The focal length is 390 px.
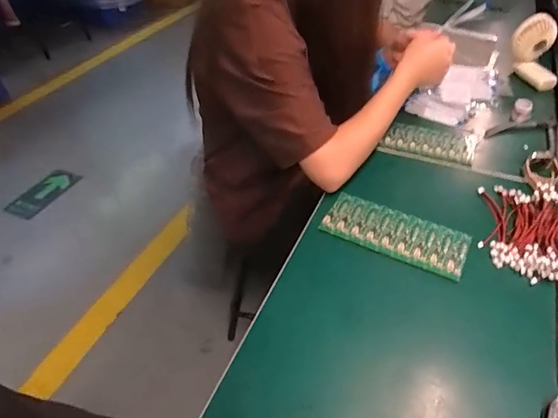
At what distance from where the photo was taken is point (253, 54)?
58.7cm

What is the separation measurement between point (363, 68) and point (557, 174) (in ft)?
1.146

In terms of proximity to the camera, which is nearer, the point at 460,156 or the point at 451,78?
the point at 460,156

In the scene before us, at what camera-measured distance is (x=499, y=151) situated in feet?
2.212

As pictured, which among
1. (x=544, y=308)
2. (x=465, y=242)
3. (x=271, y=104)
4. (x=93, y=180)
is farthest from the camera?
(x=93, y=180)

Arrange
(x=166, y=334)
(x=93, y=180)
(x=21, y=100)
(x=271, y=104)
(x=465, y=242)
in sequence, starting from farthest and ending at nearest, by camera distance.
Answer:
(x=21, y=100)
(x=93, y=180)
(x=166, y=334)
(x=271, y=104)
(x=465, y=242)

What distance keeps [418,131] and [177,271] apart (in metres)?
0.962

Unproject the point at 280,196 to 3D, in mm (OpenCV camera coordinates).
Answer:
(5, -24, 785)

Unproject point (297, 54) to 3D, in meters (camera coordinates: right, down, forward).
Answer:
(0.029, -0.224, 0.585)

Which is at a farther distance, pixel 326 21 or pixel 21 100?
pixel 21 100

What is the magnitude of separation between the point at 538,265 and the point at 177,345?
1073 millimetres

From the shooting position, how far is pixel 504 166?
0.665m

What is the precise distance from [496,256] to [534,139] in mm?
312

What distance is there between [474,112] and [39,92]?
238.2 cm

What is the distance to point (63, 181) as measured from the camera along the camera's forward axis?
1752 mm

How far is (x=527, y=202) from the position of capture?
1.805 ft

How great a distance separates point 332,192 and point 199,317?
846 millimetres

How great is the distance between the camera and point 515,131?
0.693 metres

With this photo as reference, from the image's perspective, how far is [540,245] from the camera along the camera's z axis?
1.568 ft

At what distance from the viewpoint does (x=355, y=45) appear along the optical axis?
624mm

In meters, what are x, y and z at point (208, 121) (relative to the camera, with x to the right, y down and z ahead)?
(-0.120, -0.152, 0.709)

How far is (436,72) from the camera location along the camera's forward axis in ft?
1.962

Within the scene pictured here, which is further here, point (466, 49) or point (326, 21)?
point (466, 49)
